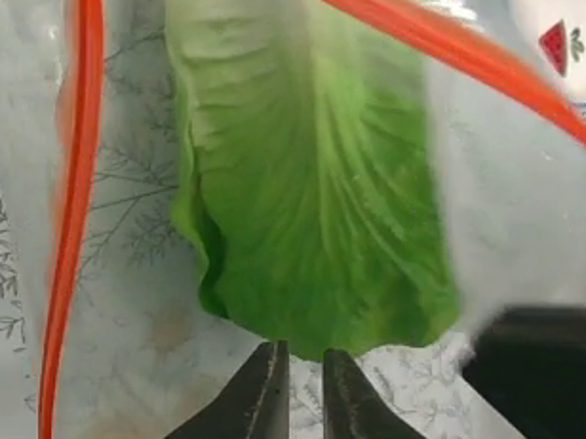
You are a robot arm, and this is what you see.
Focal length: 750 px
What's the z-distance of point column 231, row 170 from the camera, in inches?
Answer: 8.4
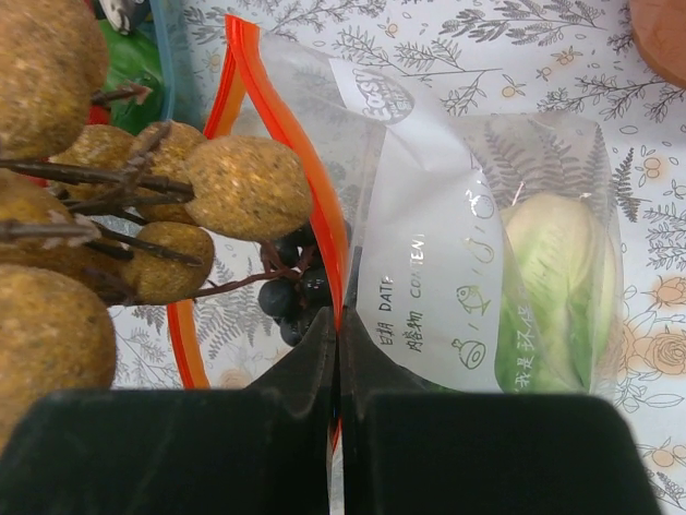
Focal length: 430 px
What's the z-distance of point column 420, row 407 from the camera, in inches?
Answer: 1.3
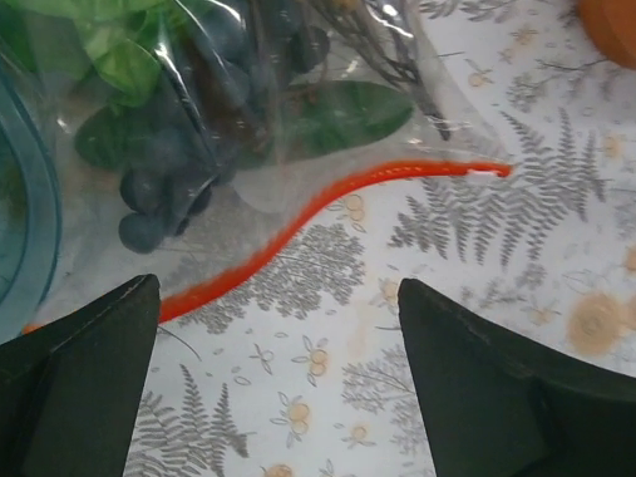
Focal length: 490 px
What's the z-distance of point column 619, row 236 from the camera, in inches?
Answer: 13.7
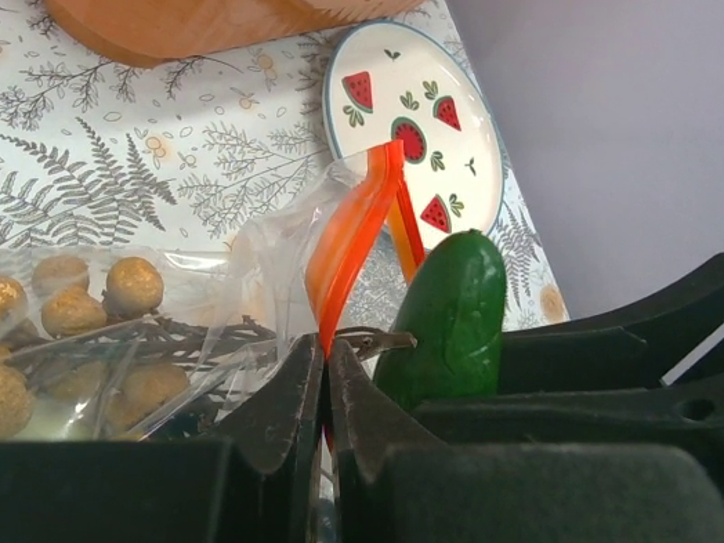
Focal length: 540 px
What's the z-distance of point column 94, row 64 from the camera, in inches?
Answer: 12.2
